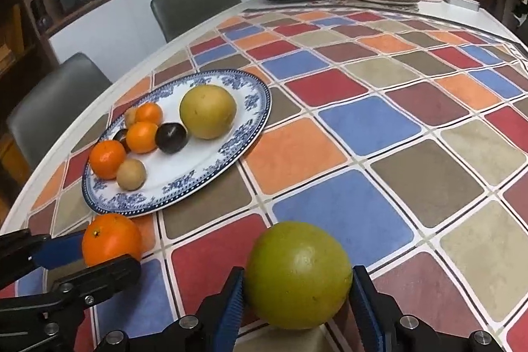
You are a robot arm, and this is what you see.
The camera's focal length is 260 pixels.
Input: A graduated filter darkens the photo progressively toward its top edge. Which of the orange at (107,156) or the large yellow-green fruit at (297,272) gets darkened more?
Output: The orange.
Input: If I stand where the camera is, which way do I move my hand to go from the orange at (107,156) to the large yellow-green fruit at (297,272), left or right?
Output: Right.
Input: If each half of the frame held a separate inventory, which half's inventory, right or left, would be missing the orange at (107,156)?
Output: Right.
